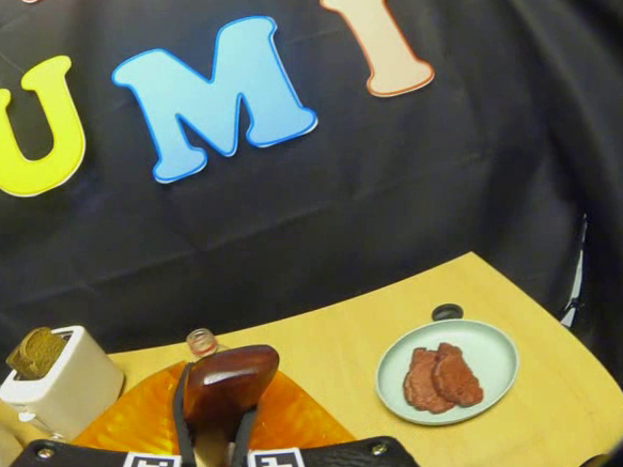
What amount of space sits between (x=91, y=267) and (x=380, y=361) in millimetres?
615

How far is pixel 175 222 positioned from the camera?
0.642 metres

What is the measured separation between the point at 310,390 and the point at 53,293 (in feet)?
2.058

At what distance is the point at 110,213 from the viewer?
60.5 cm

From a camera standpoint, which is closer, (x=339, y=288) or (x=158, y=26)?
(x=158, y=26)

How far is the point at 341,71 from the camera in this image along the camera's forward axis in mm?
611

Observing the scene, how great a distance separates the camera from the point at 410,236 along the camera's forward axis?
0.741m

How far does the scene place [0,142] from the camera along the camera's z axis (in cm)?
48.2

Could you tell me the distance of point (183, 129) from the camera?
591 mm

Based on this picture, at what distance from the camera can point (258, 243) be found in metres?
0.690

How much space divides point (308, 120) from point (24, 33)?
26.41 inches

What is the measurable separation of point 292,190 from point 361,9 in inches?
18.45

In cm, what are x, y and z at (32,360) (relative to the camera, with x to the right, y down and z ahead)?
(-38.3, 22.6, 34.4)

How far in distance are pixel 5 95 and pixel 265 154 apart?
59.4 centimetres

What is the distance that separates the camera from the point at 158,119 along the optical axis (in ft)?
1.879

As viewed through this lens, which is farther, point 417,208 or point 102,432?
point 417,208

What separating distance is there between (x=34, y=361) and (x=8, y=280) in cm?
42.2

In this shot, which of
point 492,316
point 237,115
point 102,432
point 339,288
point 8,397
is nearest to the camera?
point 102,432

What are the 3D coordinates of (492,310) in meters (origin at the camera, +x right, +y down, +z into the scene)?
(0.313, 0.144, 0.508)

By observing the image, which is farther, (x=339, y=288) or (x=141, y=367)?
(x=339, y=288)

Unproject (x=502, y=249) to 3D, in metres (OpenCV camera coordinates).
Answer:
(0.501, 0.052, 0.786)

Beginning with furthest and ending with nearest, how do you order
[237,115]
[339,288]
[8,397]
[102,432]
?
[339,288], [237,115], [8,397], [102,432]

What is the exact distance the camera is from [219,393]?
0.089 metres
